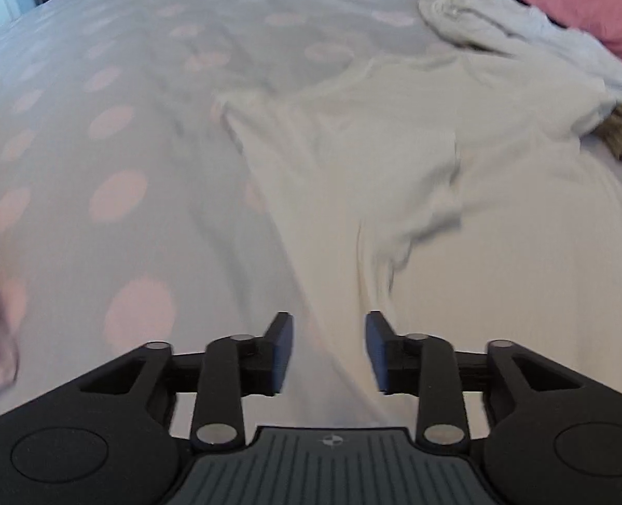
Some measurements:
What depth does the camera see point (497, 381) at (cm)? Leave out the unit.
8.0
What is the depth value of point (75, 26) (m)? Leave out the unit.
0.710
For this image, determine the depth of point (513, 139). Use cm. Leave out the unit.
40.0
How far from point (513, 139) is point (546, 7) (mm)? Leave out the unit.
482
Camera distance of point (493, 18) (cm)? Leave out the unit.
47.5
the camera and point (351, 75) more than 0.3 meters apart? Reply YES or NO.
YES
